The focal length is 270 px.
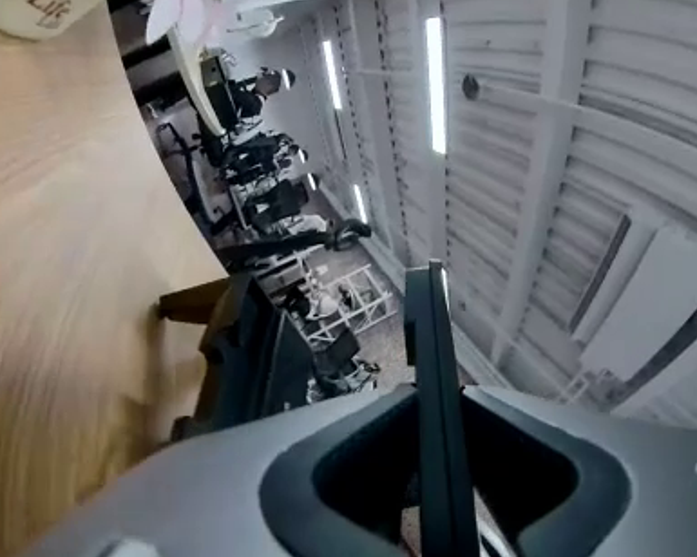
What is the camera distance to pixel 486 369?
12.588 feet

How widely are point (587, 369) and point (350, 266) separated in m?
4.616

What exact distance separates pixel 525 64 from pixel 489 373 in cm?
411.8

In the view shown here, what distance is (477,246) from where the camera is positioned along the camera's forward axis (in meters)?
3.393

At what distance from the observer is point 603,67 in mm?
935

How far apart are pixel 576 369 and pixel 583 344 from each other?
477mm

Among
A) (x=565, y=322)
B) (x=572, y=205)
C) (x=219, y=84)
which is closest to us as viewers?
(x=219, y=84)

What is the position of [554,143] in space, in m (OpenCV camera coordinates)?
(1.436, -0.991, 1.431)

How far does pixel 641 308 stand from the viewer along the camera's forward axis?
3.786 feet

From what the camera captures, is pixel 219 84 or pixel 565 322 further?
pixel 565 322

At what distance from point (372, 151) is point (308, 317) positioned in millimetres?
3079

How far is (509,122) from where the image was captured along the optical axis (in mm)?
1956

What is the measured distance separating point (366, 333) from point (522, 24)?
16.572 ft

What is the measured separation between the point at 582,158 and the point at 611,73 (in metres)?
0.684

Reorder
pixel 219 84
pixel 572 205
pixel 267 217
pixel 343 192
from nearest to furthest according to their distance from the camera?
1. pixel 219 84
2. pixel 572 205
3. pixel 267 217
4. pixel 343 192

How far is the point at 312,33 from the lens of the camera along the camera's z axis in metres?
4.329

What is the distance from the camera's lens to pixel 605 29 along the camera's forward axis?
77.7cm

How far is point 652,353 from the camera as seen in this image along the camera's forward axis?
1.151 meters

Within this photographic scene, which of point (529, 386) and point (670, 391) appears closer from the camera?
point (670, 391)

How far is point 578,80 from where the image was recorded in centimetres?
112.1

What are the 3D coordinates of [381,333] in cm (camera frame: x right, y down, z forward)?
(58.7, 105.2, 514.7)

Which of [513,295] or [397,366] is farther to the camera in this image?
[397,366]

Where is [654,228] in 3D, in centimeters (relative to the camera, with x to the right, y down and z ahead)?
(175.8, -26.8, 92.3)
